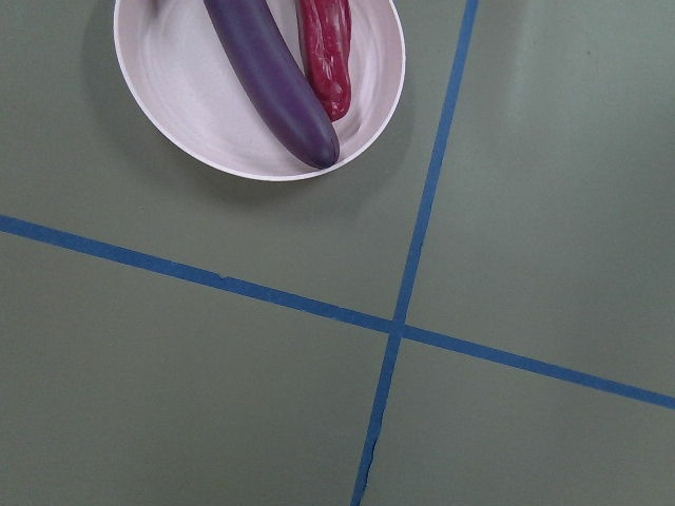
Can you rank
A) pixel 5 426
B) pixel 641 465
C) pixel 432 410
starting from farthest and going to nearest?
pixel 641 465 → pixel 432 410 → pixel 5 426

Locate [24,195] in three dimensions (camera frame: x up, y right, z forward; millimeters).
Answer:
(39, -202, 315)

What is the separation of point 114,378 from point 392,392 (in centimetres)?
19.4

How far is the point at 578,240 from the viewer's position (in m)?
0.417

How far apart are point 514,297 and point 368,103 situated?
19.3 centimetres

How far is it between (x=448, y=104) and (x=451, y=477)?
29.2 centimetres

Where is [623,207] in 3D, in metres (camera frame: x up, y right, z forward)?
(0.042, 0.253, 0.432)

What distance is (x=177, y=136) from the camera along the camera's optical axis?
32.1 cm

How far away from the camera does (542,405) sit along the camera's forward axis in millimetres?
396

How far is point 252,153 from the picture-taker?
346 mm

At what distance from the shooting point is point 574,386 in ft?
1.329

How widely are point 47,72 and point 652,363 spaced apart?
526 mm

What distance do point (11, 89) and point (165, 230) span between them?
13.3 cm

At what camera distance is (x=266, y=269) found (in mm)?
350

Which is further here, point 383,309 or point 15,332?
point 383,309

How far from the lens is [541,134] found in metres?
0.417

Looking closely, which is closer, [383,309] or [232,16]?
[232,16]

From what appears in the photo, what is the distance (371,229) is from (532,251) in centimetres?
14.0

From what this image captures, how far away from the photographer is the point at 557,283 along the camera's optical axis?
40.9cm

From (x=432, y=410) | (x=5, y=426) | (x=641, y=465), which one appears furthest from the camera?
(x=641, y=465)

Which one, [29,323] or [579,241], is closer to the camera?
[29,323]

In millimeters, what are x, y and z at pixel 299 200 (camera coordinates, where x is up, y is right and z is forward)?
(40, -28, 360)

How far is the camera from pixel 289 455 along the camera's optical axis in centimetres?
34.3
